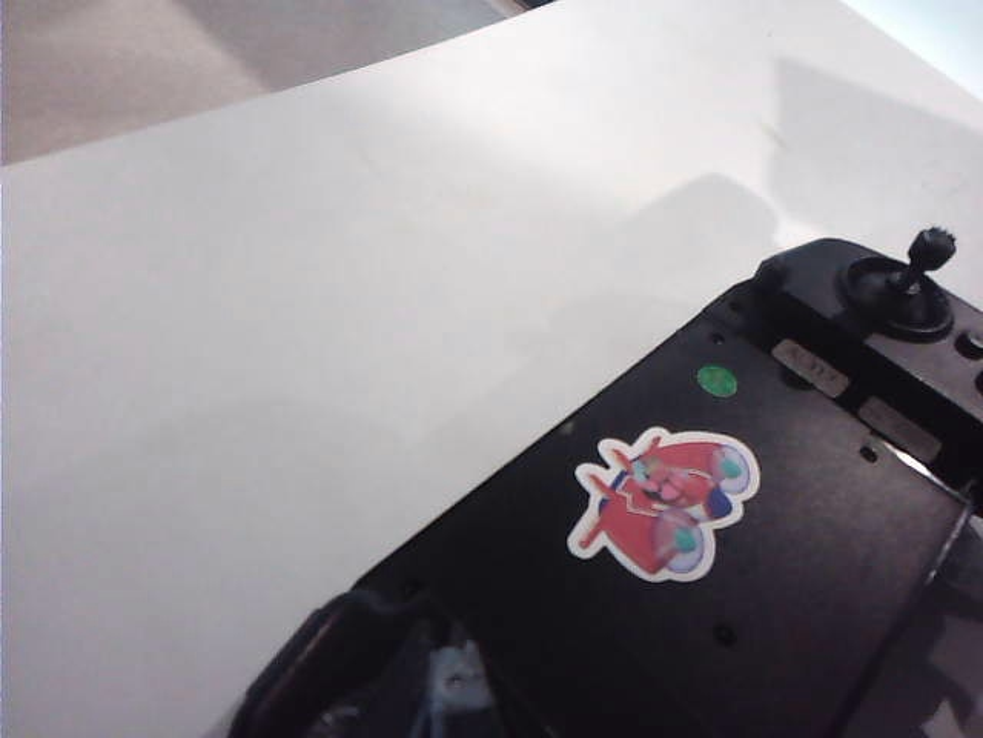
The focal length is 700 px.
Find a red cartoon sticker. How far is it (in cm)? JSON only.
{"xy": [664, 501], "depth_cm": 14.9}
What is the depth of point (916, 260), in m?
0.184
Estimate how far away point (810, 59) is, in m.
0.344
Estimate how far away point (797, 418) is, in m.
0.171
